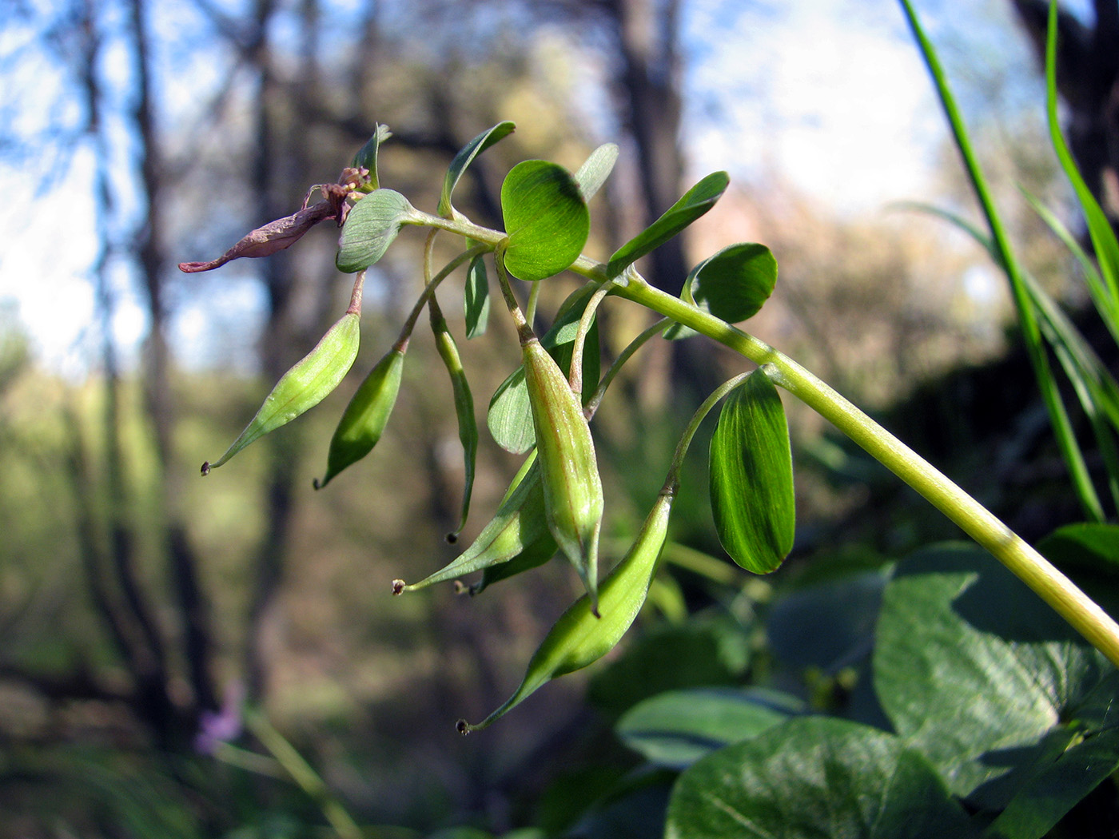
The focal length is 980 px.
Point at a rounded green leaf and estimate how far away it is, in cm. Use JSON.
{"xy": [753, 478], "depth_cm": 8.1}
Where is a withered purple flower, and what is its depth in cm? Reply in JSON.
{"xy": [291, 224], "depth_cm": 7.7}
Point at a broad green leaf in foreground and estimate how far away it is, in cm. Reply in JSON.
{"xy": [975, 663], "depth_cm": 10.5}
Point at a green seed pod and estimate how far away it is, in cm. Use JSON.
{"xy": [565, 463], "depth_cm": 7.1}
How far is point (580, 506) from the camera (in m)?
0.07
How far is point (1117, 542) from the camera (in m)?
0.10
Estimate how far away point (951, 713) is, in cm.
10.4
